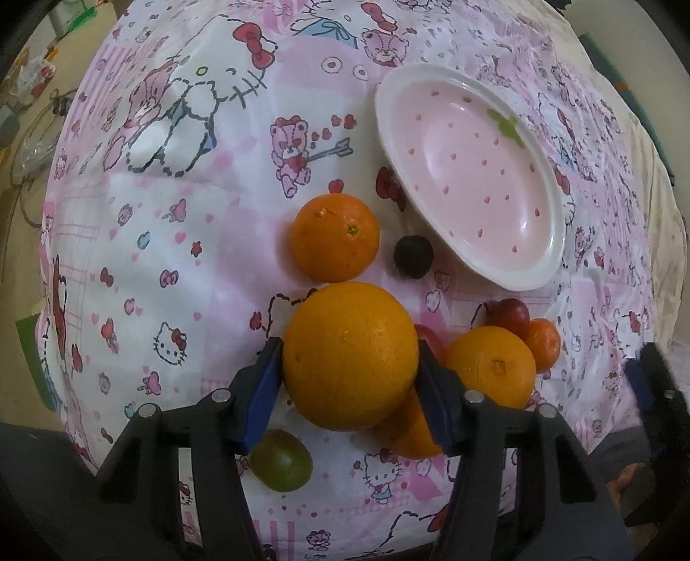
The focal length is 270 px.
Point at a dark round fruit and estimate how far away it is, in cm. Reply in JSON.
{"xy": [413, 256], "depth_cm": 14.2}
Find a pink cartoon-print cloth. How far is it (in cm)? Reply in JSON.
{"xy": [173, 259], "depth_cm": 10.2}
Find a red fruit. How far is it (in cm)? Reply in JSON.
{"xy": [509, 313], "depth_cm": 15.5}
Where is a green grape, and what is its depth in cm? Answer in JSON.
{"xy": [280, 460], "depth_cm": 9.5}
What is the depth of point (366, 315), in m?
0.09
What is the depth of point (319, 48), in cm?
14.1
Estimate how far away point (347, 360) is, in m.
0.08
